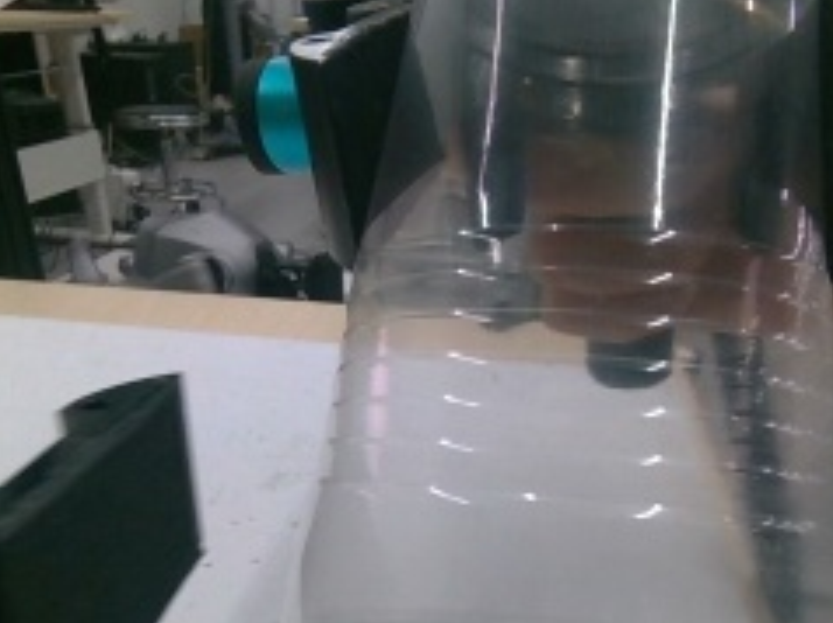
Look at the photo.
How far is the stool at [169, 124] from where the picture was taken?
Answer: 2667 millimeters
